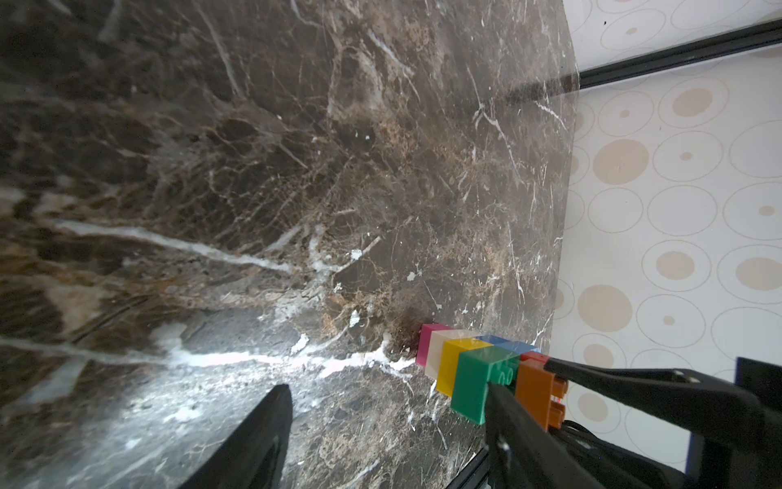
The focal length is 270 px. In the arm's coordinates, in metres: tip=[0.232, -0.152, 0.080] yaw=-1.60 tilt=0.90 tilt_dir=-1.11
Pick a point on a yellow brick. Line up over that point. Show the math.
Yellow brick: at (460, 345)
Where the gripper would land: (284, 339)
Error right in the image ≈ 0.097 m
Error up in the image ≈ -0.020 m
Image right, in the arm's axes = (cos(yaw), sin(yaw)) = (cos(-1.60), sin(-1.60)) = (-0.029, -1.000)
Image up, in the arm's axes = (-sin(yaw), cos(yaw)) = (1.000, -0.029)
Move = error right × image right + error up × image up = 0.097 × (-0.029, -1.000) + (-0.020) × (1.000, -0.029) = (-0.023, -0.096) m
New position = tip + move = (0.232, -0.152) + (-0.023, -0.096) = (0.209, -0.248) m
Length of the move = √((-0.023)² + (-0.096)²) = 0.099 m
Lined up already (within 0.02 m)? 0.099 ≥ 0.02, so no
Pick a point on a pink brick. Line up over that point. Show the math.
Pink brick: at (425, 342)
Where the gripper would land: (284, 339)
Error right in the image ≈ 0.113 m
Error up in the image ≈ -0.035 m
Image right, in the arm's axes = (cos(yaw), sin(yaw)) = (cos(-1.60), sin(-1.60)) = (-0.029, -1.000)
Image up, in the arm's axes = (-sin(yaw), cos(yaw)) = (1.000, -0.029)
Move = error right × image right + error up × image up = 0.113 × (-0.029, -1.000) + (-0.035) × (1.000, -0.029) = (-0.038, -0.112) m
New position = tip + move = (0.232, -0.152) + (-0.038, -0.112) = (0.194, -0.264) m
Length of the move = √((-0.038)² + (-0.112)²) = 0.118 m
Lined up already (within 0.02 m)? 0.118 ≥ 0.02, so no
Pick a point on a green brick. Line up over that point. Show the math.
Green brick: at (490, 364)
Where the gripper would land: (284, 339)
Error right in the image ≈ 0.087 m
Error up in the image ≈ -0.020 m
Image right, in the arm's axes = (cos(yaw), sin(yaw)) = (cos(-1.60), sin(-1.60)) = (-0.029, -1.000)
Image up, in the arm's axes = (-sin(yaw), cos(yaw)) = (1.000, -0.029)
Move = error right × image right + error up × image up = 0.087 × (-0.029, -1.000) + (-0.020) × (1.000, -0.029) = (-0.023, -0.086) m
New position = tip + move = (0.232, -0.152) + (-0.023, -0.086) = (0.209, -0.238) m
Length of the move = √((-0.023)² + (-0.086)²) = 0.089 m
Lined up already (within 0.02 m)? 0.089 ≥ 0.02, so no
